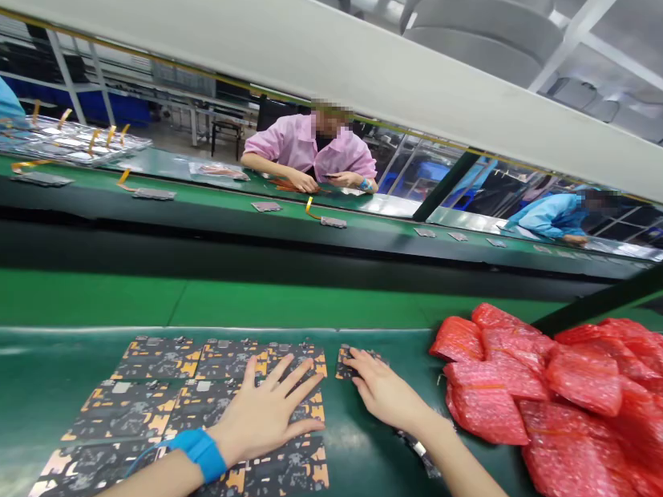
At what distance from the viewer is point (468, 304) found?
665mm

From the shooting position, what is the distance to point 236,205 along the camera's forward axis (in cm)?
81.8

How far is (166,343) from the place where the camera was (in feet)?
1.21

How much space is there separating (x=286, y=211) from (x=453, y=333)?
2.227ft

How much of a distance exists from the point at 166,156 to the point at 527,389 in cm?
132.1

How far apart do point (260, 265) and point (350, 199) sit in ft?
2.67

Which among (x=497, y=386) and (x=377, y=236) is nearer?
(x=497, y=386)

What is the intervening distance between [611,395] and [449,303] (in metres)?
0.33

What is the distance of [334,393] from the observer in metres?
0.37

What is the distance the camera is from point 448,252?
0.93m

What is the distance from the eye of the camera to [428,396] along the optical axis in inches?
15.88

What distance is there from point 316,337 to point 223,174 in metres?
0.85

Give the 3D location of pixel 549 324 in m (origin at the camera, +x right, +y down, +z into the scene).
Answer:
(0.512, 0.237, 0.576)

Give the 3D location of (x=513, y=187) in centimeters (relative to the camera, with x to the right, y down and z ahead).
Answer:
(266.9, -118.0, 379.1)

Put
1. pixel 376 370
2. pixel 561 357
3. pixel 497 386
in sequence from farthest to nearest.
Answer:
1. pixel 561 357
2. pixel 497 386
3. pixel 376 370

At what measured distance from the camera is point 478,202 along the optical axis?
359.0 centimetres

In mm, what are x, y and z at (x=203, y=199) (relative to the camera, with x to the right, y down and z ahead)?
(-385, -195, 793)

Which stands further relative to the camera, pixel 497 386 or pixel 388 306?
pixel 388 306

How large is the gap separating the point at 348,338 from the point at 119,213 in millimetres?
632

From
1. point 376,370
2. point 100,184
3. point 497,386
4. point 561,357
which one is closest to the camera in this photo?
point 376,370

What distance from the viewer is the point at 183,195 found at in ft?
2.53

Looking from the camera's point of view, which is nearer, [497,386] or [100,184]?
[497,386]

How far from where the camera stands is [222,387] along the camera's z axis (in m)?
0.34
